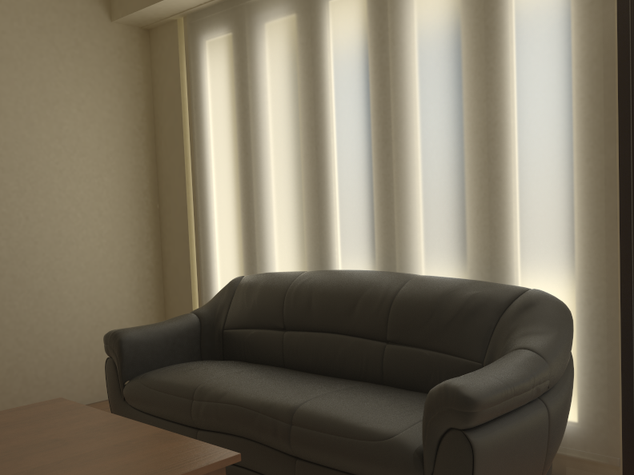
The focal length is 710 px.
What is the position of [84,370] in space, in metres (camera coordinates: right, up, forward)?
(-1.57, -0.90, 4.76)

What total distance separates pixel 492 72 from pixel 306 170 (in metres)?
1.26

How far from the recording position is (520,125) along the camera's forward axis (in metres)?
3.18

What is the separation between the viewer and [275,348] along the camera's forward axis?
3.71 metres

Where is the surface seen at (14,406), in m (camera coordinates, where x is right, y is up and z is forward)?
(-1.90, -1.06, 4.41)

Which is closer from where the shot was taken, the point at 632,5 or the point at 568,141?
the point at 632,5

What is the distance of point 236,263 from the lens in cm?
460

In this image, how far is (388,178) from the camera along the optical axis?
3709mm

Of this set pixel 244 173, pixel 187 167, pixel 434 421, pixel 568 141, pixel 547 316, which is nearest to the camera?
pixel 434 421

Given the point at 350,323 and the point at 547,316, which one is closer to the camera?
the point at 547,316

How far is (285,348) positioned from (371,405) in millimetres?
987

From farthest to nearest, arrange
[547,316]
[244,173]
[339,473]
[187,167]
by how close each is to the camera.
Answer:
[187,167] → [244,173] → [547,316] → [339,473]

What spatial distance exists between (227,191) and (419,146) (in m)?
1.53

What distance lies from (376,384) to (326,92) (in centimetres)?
167

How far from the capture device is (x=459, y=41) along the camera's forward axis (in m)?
3.38

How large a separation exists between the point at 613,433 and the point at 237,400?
160 centimetres

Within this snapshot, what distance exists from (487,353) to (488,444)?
2.05 feet

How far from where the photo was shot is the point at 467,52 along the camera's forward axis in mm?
3355

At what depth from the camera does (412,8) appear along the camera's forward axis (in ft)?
11.7

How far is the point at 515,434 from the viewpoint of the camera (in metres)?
2.42

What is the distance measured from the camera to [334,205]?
3.98 metres

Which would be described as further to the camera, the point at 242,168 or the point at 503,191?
the point at 242,168

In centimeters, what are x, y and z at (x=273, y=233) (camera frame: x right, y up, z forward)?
(-27, 2, 434)
